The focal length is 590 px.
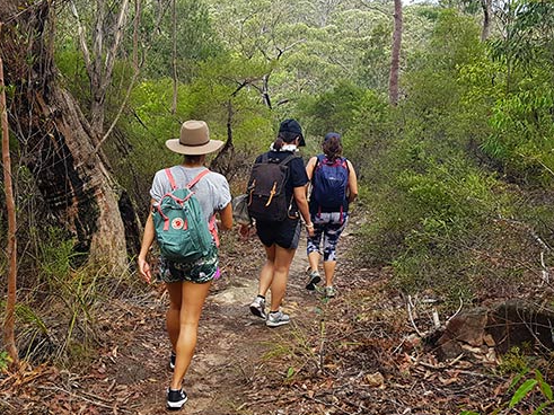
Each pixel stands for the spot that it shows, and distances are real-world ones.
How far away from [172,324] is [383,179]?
7960 mm

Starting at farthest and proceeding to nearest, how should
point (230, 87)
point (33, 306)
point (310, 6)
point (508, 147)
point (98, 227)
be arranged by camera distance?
point (310, 6), point (230, 87), point (508, 147), point (98, 227), point (33, 306)

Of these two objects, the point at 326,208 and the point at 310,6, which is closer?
the point at 326,208

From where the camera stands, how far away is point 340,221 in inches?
226

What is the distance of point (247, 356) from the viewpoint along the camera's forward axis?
4563 mm

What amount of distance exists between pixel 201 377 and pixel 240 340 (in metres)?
0.74

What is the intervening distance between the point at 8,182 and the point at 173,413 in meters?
1.75

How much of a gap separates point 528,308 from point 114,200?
4282 millimetres

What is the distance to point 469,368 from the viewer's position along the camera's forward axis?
3773 mm

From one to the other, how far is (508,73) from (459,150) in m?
1.58

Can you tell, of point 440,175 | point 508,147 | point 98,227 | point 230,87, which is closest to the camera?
point 98,227

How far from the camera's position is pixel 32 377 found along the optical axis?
12.5 feet

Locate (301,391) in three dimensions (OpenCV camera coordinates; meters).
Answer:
(0.16, 1.17, 3.77)

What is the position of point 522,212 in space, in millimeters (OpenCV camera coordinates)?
(2368, 47, 5773)

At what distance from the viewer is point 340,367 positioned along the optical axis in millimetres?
4030

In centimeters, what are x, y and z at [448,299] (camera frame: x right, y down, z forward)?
(136, 73, 476)

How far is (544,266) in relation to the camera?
387 centimetres

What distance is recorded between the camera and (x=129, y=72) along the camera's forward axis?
9.32m

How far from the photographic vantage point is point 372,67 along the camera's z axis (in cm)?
2874

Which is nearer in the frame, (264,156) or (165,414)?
(165,414)

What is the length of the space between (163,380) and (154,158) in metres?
4.89

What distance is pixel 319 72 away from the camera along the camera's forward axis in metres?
36.1

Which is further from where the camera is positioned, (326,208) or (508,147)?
(508,147)
